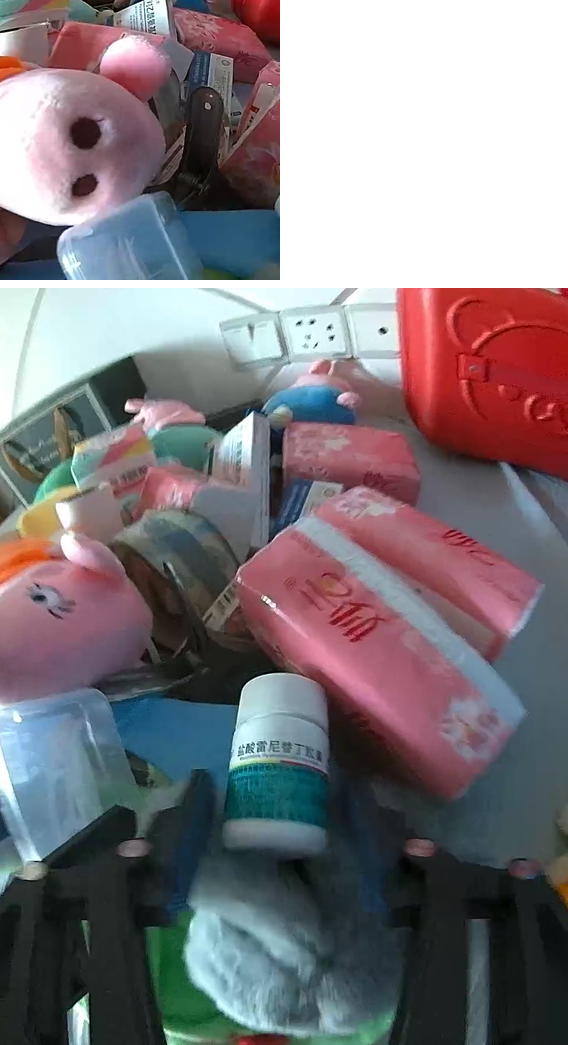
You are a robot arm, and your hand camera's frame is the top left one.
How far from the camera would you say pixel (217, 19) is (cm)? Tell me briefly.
That's 35.0 cm.

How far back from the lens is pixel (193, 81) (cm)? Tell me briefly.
It's roughly 26.7 cm from the lens.

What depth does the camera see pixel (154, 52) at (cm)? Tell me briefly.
13.1 cm or so.

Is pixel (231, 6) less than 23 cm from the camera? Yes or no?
No.

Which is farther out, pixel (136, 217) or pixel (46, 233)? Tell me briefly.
Pixel (46, 233), it's more distant.

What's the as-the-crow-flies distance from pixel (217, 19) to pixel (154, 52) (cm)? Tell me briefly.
approx 26.0 cm

